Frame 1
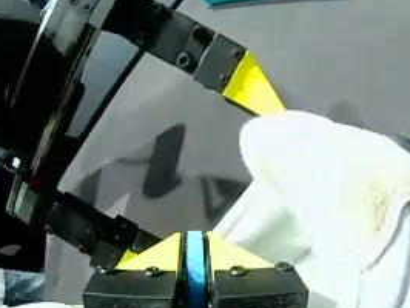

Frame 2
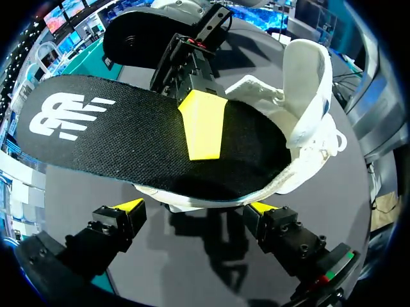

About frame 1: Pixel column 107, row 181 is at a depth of 53.5 cm.
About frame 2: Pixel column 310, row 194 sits 15.0 cm from the camera.
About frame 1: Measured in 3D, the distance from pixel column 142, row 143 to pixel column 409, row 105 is 38.4 cm.
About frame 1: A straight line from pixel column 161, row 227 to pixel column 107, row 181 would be 24.0 cm long.
